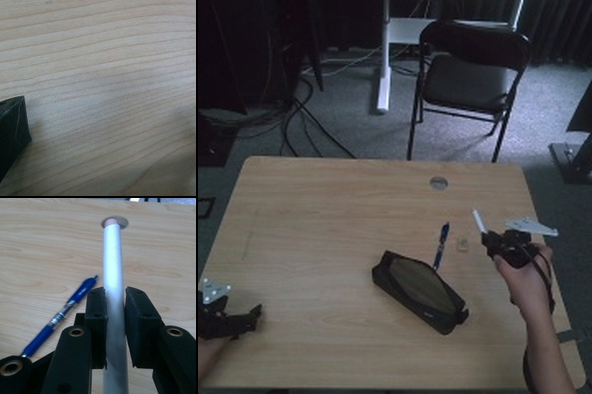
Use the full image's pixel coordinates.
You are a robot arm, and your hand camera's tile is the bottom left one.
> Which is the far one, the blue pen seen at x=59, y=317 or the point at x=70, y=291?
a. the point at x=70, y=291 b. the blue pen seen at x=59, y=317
a. the point at x=70, y=291
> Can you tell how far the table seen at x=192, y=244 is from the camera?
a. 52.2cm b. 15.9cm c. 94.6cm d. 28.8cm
d. 28.8cm
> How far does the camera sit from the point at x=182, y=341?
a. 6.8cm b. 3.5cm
a. 6.8cm
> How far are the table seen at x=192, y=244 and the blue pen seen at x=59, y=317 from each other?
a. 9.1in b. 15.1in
a. 9.1in
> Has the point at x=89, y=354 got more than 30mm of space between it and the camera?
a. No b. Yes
b. Yes
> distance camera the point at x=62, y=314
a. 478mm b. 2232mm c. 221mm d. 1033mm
c. 221mm
